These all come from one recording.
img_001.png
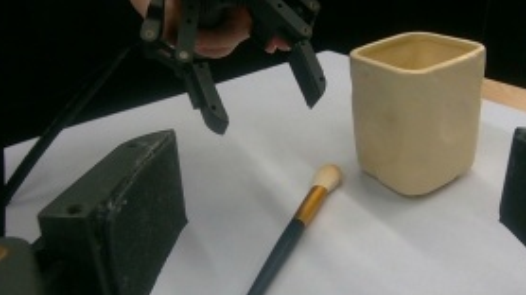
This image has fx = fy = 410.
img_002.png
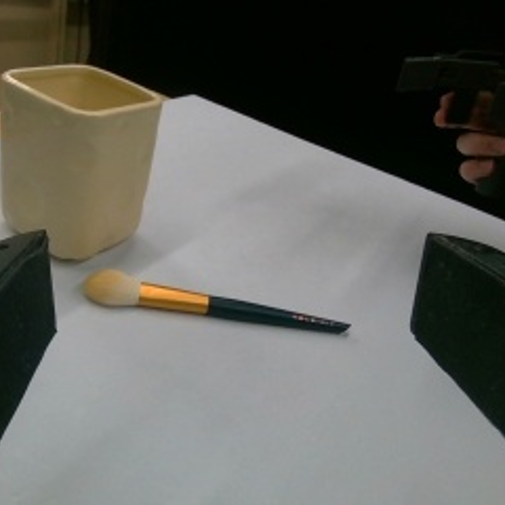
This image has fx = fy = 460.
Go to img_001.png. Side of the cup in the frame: right.
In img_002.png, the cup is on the left.
